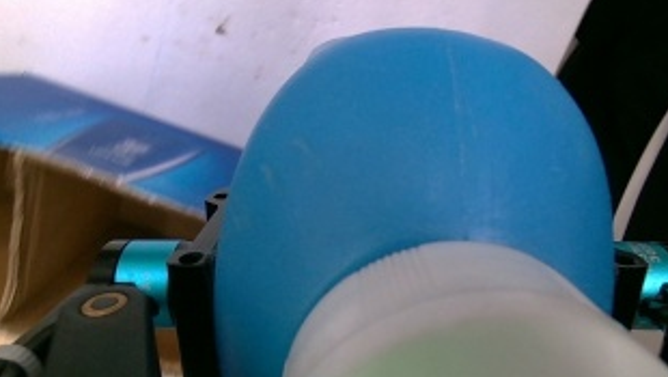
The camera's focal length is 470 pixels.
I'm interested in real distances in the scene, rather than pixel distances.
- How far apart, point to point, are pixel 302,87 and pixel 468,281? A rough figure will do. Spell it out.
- five centimetres
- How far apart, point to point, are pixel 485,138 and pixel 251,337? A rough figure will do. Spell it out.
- six centimetres
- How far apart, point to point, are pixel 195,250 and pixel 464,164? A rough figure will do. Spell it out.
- six centimetres
